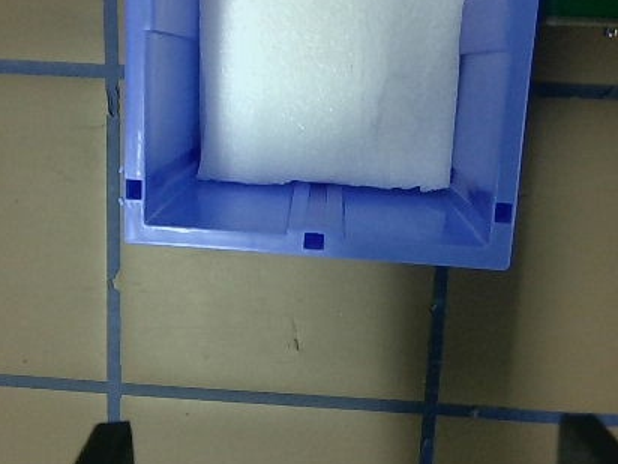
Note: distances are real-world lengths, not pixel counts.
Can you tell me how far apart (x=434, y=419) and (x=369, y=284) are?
0.114 m

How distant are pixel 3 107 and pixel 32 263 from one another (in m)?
0.114

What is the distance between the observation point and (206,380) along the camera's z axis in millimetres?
522

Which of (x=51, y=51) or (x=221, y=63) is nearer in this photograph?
(x=221, y=63)

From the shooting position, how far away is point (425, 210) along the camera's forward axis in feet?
1.381

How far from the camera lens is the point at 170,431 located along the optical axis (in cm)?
53.3

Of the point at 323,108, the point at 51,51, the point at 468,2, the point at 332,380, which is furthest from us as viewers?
the point at 332,380

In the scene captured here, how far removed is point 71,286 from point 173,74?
0.665 ft

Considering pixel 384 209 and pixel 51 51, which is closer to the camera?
pixel 384 209

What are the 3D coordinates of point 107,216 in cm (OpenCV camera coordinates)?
(-14.5, -1.1, 49.5)

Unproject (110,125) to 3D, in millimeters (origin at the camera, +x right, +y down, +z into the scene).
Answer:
(-139, -74, 479)

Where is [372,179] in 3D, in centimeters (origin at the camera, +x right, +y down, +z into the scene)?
(4.1, -3.4, 45.0)

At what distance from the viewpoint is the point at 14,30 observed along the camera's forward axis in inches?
18.27

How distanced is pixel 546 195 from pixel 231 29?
242 mm

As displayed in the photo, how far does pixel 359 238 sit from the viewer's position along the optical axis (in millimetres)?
355

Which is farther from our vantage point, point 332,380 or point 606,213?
point 332,380

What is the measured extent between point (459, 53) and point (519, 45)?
0.332 feet

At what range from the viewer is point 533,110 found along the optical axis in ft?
1.545

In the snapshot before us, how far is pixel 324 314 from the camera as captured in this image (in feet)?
1.669

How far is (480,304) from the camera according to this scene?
1.655 ft

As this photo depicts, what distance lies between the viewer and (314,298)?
506 millimetres

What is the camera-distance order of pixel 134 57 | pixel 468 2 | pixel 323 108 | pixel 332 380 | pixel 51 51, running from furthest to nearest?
pixel 332 380 > pixel 51 51 > pixel 323 108 > pixel 468 2 > pixel 134 57

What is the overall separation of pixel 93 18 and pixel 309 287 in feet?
0.787
